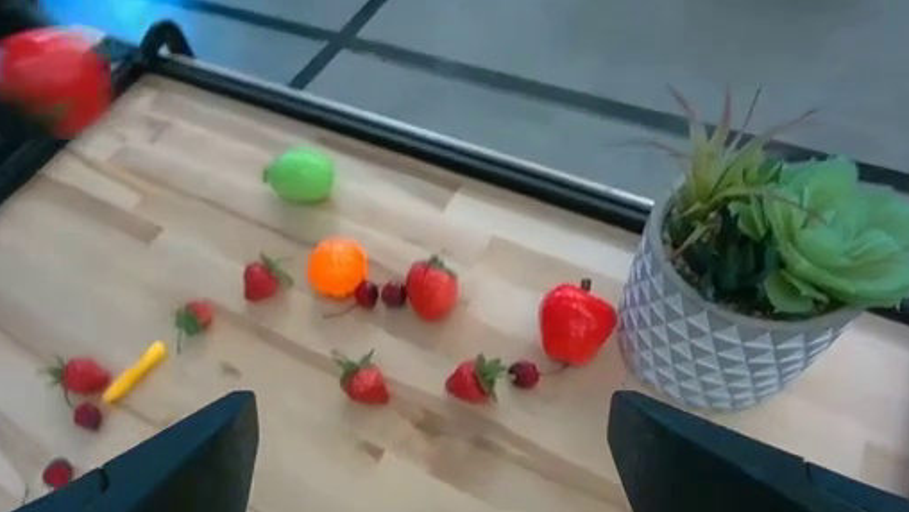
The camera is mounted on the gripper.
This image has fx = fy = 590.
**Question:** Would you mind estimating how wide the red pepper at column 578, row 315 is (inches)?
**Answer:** 2.2 in

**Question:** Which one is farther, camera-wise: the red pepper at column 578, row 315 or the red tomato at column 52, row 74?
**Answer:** the red pepper

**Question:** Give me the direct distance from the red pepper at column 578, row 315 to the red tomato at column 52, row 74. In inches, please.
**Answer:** 14.0 in

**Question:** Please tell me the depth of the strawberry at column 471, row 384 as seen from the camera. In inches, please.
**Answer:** 17.3 in

